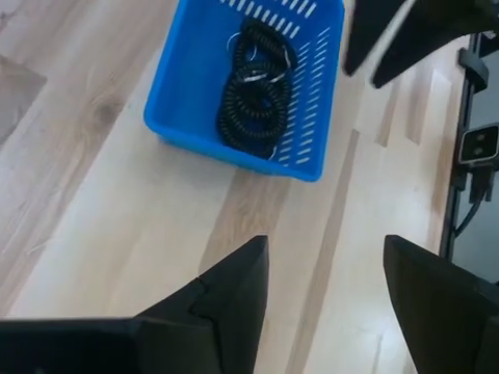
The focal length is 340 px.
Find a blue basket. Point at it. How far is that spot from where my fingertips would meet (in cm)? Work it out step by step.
Where the fingertips would meet: at (331, 249), depth ≈ 11.0 cm
Blue basket: at (195, 62), depth ≈ 25.7 cm
Ahead = object depth - fingertip depth = 25.7 - 11.0 = 14.7 cm
Right of the fingertips ≈ -9.0 cm
Down from the fingertips ≈ -11.7 cm
Total distance = √(ahead² + right² + down²) = √(14.7² + (-9.0)² + (-11.7)²) = 20.8 cm
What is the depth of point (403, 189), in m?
0.347
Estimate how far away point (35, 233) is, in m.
0.193
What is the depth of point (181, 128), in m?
0.244
